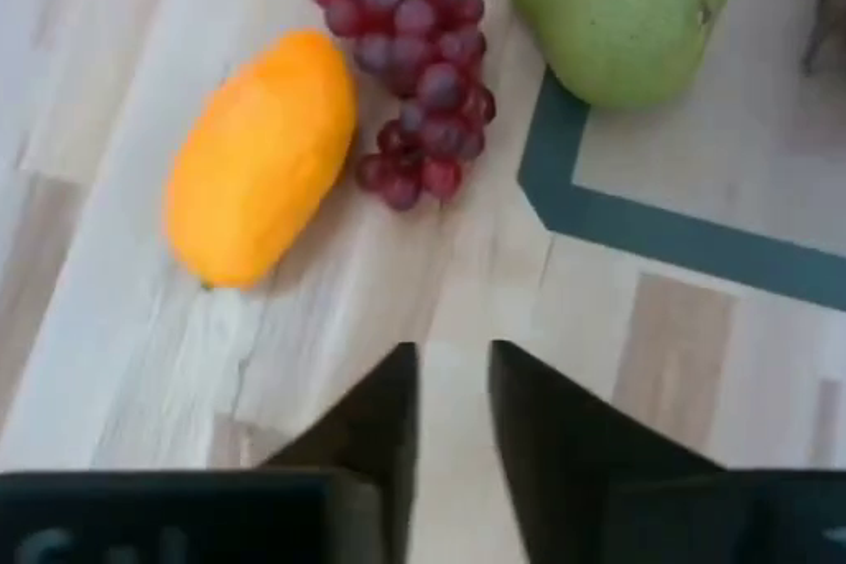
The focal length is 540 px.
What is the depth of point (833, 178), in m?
0.251
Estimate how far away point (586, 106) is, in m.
0.257
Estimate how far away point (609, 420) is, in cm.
7.7
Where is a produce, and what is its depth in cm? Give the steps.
Pixel: (269, 142)
Edge pixels: (188, 269), (333, 44)
Span in the image = √((333 - 188)² + (269 - 44)²) = 268 px
Actual span ≈ 11.0 cm
Depth = focal length · actual span / span in the image = 540 · 11.0 / 268 = 22.2 cm
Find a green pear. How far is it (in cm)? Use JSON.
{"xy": [622, 23], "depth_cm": 20.6}
